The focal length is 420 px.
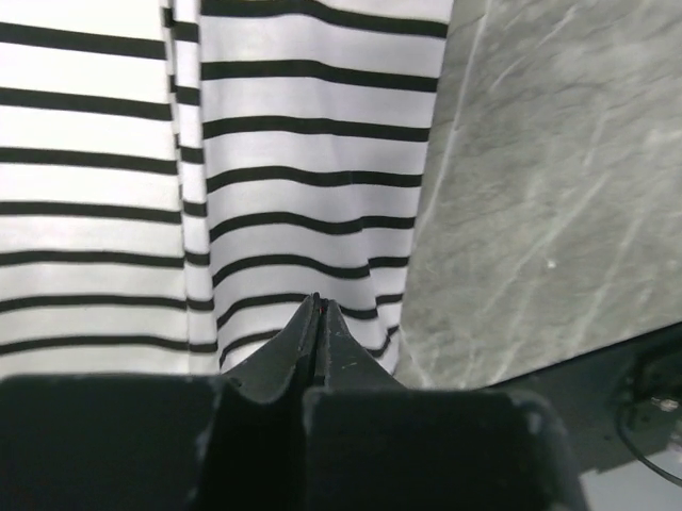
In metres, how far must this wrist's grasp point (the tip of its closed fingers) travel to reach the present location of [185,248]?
0.06

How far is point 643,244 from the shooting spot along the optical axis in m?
0.23

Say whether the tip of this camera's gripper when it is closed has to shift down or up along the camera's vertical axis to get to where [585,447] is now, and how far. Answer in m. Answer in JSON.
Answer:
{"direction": "down", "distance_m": 0.120}

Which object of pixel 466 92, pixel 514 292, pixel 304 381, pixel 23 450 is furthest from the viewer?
pixel 514 292

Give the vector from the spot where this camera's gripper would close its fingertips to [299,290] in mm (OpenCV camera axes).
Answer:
(-12, -3, 40)

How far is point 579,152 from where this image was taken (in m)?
0.20

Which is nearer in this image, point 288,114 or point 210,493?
point 210,493

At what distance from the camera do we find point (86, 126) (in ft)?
0.47

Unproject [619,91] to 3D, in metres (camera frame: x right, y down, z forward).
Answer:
(0.129, -0.077, 0.190)

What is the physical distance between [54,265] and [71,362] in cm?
4.5

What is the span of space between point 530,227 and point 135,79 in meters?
0.18

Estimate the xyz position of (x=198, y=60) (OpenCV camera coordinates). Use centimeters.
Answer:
(-4.9, -6.9, 14.3)

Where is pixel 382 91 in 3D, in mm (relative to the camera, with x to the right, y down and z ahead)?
(17, -66, 164)

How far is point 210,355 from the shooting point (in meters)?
0.19

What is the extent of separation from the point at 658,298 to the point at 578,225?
0.308 feet

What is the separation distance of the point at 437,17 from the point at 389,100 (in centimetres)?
3.5

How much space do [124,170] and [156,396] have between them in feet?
0.47

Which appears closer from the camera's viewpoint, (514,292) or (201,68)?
(201,68)

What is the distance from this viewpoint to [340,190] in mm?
174

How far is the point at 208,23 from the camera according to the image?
0.14 metres

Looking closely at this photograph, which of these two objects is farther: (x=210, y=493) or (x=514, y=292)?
(x=514, y=292)

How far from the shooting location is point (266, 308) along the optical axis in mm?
189

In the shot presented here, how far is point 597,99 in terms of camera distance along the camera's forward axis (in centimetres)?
18.9

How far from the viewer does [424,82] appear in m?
0.17

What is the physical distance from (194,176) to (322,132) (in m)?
0.05

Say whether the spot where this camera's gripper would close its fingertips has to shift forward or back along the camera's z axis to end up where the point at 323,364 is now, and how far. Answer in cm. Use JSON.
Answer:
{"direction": "back", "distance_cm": 6.3}

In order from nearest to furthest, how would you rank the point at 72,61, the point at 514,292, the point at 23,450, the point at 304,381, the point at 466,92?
the point at 23,450
the point at 304,381
the point at 72,61
the point at 466,92
the point at 514,292
